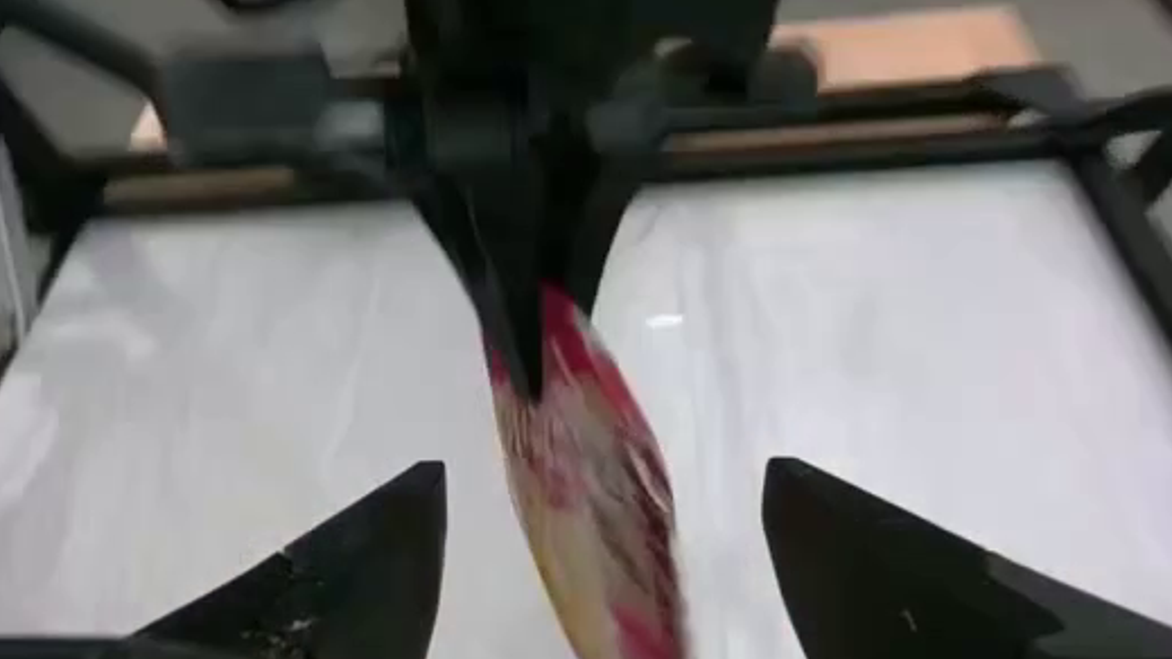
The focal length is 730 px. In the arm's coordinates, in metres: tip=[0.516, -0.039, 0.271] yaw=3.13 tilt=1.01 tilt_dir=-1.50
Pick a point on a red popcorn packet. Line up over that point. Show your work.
Red popcorn packet: at (615, 520)
Spot straight below the gripper: below the picture
Offset right in the picture ≈ 0.001 m
Offset up in the picture ≈ 0.020 m
Picture right, in the arm's axes = (cos(yaw), sin(yaw)) = (cos(3.13), sin(3.13)) = (-1.000, 0.012)
Picture up, in the arm's axes = (-sin(yaw), cos(yaw)) = (-0.012, -1.000)
Move = offset right * picture right + offset up * picture up = 0.001 * (-1.000, 0.012) + 0.020 * (-0.012, -1.000) = (-0.001, -0.020) m
Goal = tip + move = (0.516, -0.039) + (-0.001, -0.020) = (0.515, -0.059) m
Length of the move = sqrt((-0.001)^2 + (-0.020)^2) = 0.02002 m
Lined up before the move (within 0.02 m)? 0.02002 >= 0.02, so no
